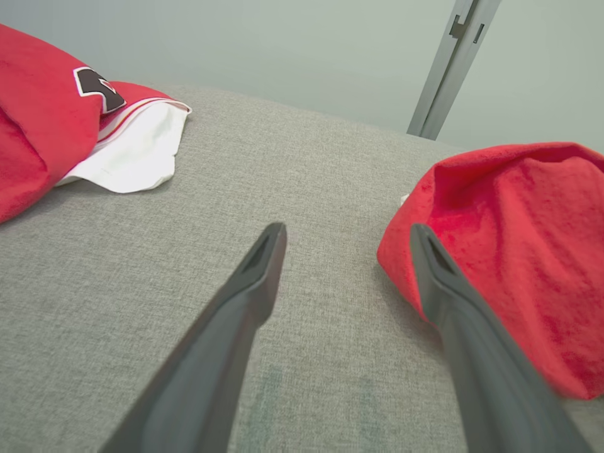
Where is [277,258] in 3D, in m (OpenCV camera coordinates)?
(-0.007, 0.009, 0.093)

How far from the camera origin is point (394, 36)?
0.562 metres

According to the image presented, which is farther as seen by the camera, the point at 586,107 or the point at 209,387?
the point at 586,107

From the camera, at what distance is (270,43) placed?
606 millimetres

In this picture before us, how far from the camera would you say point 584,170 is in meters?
0.146

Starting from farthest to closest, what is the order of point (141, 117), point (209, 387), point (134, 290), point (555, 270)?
point (141, 117) > point (134, 290) > point (555, 270) > point (209, 387)

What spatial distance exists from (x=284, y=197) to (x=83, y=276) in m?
0.134

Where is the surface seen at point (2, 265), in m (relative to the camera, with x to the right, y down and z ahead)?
(-0.164, 0.021, 0.180)

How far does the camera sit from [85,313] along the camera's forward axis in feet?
0.547

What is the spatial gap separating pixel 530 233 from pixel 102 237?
250 mm

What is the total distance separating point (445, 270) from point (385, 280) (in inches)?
4.90

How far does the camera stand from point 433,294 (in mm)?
79

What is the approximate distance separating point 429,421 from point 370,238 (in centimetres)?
11.9

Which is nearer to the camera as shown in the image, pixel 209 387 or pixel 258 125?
pixel 209 387

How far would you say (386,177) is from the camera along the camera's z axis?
11.40 inches

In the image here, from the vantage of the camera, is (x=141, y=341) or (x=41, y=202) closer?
(x=141, y=341)

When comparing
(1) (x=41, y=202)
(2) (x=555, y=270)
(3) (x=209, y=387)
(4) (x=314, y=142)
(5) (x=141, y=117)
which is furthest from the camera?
(4) (x=314, y=142)

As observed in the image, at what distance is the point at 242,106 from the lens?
366 mm

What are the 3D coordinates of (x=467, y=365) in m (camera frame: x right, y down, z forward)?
(0.036, 0.030, 0.062)

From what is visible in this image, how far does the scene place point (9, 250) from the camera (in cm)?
18.6

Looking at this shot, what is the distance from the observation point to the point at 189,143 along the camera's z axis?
0.286 m

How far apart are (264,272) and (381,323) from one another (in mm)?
120
